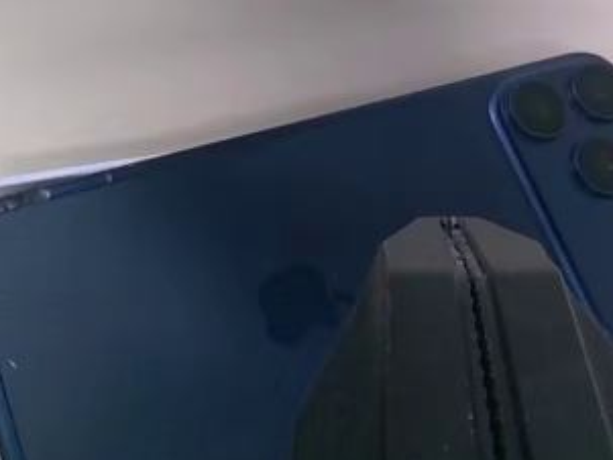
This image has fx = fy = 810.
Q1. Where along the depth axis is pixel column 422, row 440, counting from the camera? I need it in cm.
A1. about 6.1 centimeters

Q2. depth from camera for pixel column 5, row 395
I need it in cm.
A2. about 14.5 centimeters

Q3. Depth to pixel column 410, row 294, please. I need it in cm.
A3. about 7.3 centimeters

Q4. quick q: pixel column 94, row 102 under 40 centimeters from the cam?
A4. yes

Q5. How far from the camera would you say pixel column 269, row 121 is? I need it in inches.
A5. about 8.4 inches

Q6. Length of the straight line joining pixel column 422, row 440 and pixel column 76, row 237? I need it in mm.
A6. about 114 millimeters

